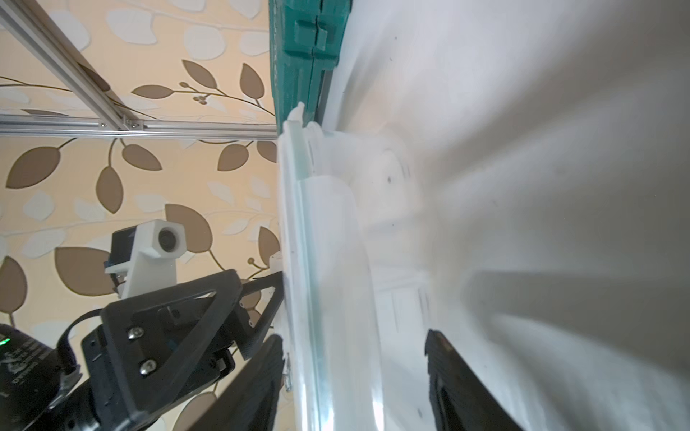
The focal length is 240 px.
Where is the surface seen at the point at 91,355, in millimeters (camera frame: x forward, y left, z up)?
(153, 165, -86)

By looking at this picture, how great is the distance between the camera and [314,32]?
209mm

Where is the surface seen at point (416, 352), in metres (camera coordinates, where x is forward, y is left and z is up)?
(0.148, -0.040, -0.081)

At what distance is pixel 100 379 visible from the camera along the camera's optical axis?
5.85 inches

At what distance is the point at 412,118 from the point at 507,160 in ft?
0.192

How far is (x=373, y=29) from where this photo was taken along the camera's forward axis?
0.164 metres

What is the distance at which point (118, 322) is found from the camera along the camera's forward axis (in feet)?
0.487

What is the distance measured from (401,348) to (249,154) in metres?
0.712

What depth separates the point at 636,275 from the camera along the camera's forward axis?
5.7cm

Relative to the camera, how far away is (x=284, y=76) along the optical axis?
249 millimetres

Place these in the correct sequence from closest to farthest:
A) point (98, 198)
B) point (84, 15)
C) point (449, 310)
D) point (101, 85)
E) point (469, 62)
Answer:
point (469, 62), point (449, 310), point (84, 15), point (101, 85), point (98, 198)

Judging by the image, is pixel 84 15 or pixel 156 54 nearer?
pixel 84 15

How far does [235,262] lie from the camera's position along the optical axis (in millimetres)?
660

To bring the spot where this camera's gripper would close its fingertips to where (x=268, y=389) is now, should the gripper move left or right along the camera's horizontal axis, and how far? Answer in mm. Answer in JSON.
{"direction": "left", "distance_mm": 29}

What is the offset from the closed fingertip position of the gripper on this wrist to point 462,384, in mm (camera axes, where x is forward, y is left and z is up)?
(-26, -32, 4)

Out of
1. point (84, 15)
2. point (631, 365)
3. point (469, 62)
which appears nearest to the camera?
point (631, 365)

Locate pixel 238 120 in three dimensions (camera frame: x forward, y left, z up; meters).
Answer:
(0.694, 0.324, 0.245)

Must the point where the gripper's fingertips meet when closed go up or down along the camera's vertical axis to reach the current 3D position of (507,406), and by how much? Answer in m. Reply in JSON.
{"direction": "down", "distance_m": 0.019}

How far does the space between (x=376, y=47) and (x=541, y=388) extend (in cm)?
18.1

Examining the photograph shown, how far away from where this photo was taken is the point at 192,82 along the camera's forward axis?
543 mm

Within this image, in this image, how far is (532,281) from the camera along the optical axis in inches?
3.18

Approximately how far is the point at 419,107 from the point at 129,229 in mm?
243

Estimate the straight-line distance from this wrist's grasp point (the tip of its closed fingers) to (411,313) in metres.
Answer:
0.067

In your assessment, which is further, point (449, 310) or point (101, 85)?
point (101, 85)

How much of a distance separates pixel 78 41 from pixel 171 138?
0.887 ft

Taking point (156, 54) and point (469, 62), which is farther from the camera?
point (156, 54)

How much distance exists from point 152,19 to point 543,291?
0.607 metres
